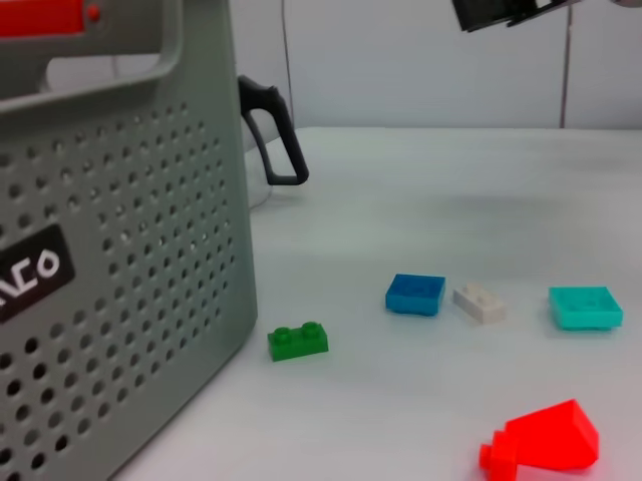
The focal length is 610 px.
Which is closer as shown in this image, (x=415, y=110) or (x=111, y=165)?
(x=111, y=165)

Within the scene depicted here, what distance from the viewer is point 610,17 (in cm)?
71.8

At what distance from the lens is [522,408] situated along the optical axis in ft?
0.915

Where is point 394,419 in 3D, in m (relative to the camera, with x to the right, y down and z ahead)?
(0.036, 0.079, 0.278)

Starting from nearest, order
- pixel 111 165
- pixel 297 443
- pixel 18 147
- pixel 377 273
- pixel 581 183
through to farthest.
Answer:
pixel 18 147, pixel 111 165, pixel 297 443, pixel 377 273, pixel 581 183

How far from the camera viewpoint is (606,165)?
0.611 meters

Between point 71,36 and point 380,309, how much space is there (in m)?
0.254

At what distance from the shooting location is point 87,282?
222 millimetres

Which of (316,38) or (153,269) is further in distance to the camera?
(316,38)

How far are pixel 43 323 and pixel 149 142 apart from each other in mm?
82

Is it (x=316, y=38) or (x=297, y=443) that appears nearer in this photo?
(x=297, y=443)

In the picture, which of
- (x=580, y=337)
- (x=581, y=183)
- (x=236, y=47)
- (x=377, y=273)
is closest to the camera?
(x=580, y=337)

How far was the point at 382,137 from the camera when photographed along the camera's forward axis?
2.642 feet

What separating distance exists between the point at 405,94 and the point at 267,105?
1.226 ft

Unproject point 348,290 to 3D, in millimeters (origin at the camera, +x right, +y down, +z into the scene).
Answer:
(22, 30, 402)

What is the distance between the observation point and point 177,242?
0.267m

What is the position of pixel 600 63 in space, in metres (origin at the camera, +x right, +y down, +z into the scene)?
(0.342, -0.217, 0.740)

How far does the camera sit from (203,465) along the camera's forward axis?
0.260 m

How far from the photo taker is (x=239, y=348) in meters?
0.344

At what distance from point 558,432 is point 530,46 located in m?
0.640

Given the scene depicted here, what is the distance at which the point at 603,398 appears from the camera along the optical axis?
0.282 meters

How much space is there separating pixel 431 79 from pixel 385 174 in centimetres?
25.5

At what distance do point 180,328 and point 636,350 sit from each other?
9.03 inches
